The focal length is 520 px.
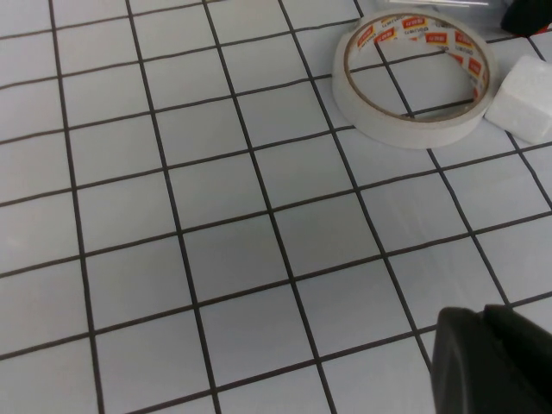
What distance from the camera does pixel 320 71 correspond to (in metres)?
0.362

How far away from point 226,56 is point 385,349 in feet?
0.732

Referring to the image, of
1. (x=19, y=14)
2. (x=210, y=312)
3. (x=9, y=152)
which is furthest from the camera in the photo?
(x=19, y=14)

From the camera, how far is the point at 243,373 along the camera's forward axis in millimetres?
257

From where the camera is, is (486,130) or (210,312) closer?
(210,312)

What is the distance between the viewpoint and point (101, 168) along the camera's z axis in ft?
1.031

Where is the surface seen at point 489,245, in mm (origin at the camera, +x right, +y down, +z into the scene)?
(118, 18, 298)

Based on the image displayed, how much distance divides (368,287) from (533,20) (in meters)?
0.226

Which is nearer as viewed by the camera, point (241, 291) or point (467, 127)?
point (241, 291)

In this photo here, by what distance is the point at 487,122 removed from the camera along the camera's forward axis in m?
0.342

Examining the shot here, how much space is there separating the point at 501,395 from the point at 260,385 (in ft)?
0.625

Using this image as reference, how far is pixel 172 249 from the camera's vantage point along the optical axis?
289 millimetres

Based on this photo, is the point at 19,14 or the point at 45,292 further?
the point at 19,14

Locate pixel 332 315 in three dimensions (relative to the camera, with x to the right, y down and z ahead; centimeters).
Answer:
(2.7, 5.3, 27.3)

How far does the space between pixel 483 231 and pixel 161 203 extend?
18.5 centimetres

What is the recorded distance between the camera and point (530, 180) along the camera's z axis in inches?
12.67

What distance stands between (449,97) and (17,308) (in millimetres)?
289

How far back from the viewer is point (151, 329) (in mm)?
266

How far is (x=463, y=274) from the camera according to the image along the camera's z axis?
0.288 meters

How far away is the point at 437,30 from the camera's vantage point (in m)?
0.365

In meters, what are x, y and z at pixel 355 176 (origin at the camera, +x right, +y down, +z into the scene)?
(0.046, -0.022, 0.318)

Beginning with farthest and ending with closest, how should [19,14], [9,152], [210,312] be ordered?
1. [19,14]
2. [9,152]
3. [210,312]

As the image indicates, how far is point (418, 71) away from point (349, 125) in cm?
7.1
